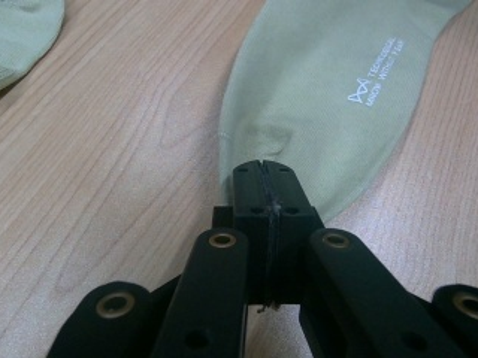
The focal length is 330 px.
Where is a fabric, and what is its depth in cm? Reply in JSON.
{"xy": [321, 99], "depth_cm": 12.0}
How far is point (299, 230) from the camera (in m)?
0.075
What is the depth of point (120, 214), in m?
0.111
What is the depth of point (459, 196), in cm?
11.8
